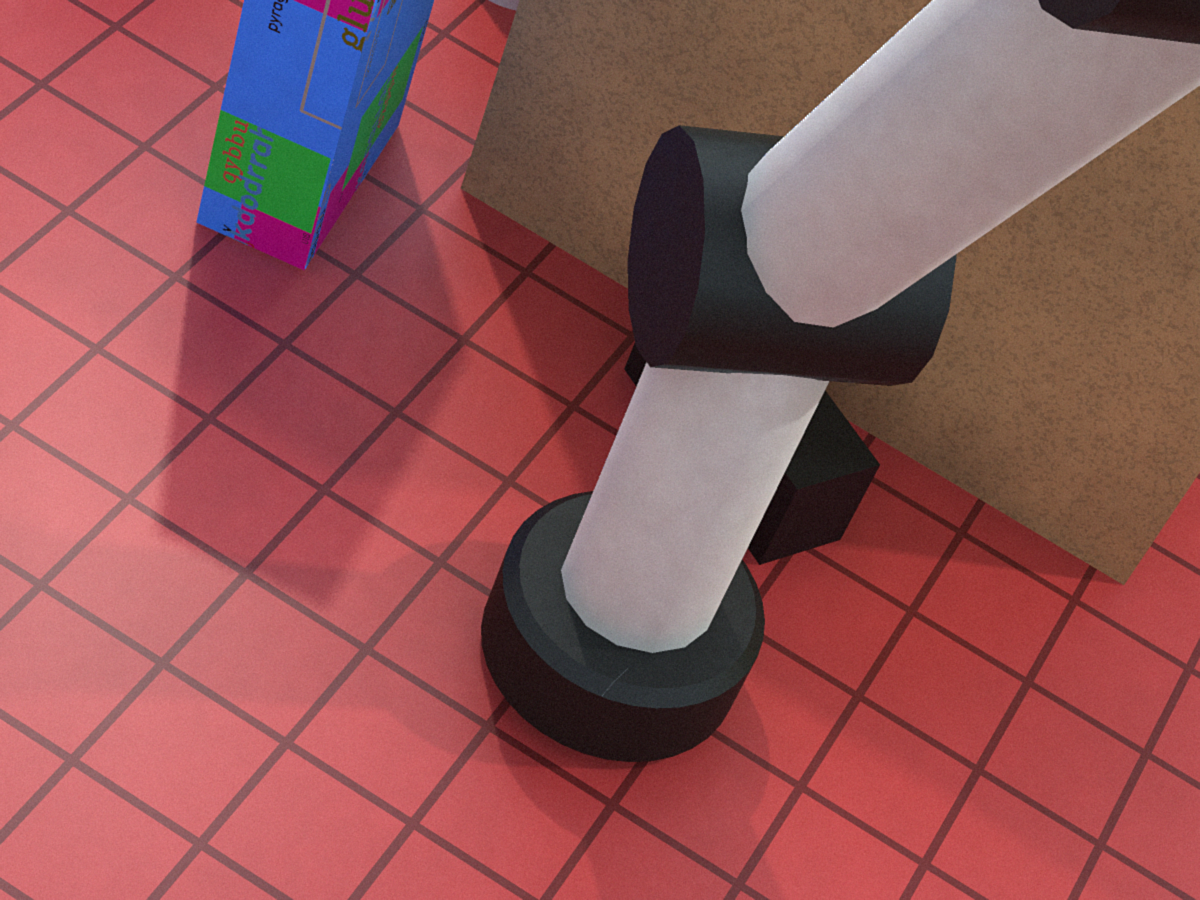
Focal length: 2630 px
Quick one: depth of the surface at [699, 745]? [metres]
0.770
In this picture, how far from the camera is the surface at [549, 784]? [metres]
0.746
At what distance from the camera does the surface at [1181, 485] appear? [metres]
0.825
Estimate how far from the lens the surface at [552, 197] is. [metres]
0.882
What's the camera depth reading for the surface at [59, 190]? [metres]
0.848
So how far away from us is the surface at [431, 5] in this picture? [metres]
0.870
How far back from the lens is the surface at [906, 208]? [metres]
0.561
Checking: how far is the surface at [906, 208] from the surface at [1181, 485]? [metres]
0.296
